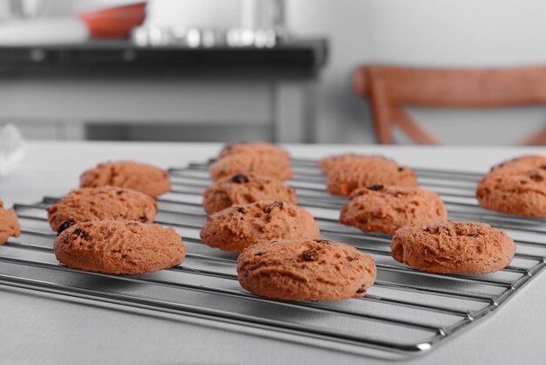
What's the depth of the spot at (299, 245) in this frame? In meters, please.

It's 0.557 m away.

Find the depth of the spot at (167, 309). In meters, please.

Looks like 0.538 m.

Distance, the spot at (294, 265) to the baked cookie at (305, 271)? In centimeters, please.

Somewhere around 0.7 cm.

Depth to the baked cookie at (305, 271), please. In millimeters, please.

The baked cookie at (305, 271) sits about 542 mm away.

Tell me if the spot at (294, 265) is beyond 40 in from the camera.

no

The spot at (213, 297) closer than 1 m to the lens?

yes

